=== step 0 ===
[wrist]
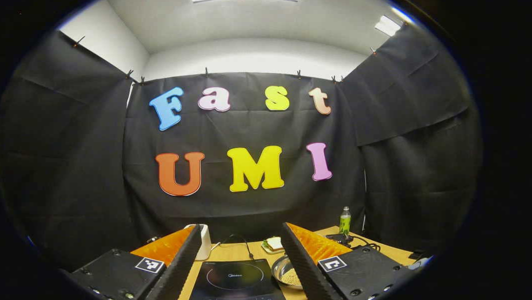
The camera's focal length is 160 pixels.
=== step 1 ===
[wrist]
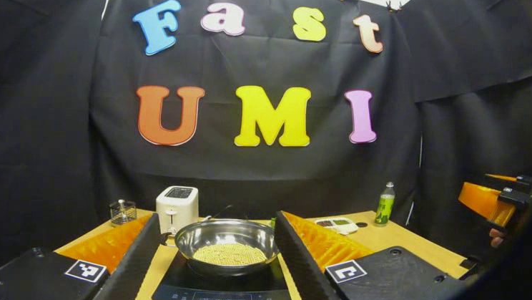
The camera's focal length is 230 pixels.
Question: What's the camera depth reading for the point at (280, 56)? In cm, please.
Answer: 99.4 cm

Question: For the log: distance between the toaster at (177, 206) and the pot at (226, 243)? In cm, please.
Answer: 20.0 cm

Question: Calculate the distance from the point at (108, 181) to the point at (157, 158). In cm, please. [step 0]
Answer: 36.3 cm

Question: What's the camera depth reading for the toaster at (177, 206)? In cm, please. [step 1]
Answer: 64.4 cm

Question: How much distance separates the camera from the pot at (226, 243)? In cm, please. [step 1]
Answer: 58.1 cm

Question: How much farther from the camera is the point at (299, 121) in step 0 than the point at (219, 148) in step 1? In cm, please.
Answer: 15.3 cm

